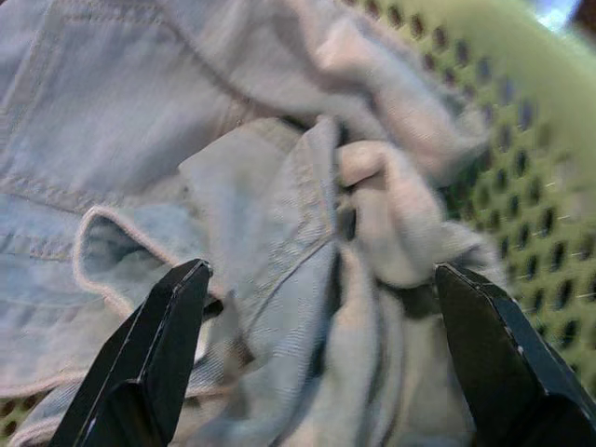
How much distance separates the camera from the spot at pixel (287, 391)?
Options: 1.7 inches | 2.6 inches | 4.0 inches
4.0 inches
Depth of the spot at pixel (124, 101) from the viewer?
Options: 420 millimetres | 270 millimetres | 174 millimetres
174 millimetres
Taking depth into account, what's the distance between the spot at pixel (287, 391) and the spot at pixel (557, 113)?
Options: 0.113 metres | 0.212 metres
0.113 metres
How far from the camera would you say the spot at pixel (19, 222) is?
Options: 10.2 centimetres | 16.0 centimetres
16.0 centimetres
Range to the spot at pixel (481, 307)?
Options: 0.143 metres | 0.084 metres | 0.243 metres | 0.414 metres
0.084 metres
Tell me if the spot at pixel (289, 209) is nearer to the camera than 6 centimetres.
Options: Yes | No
No
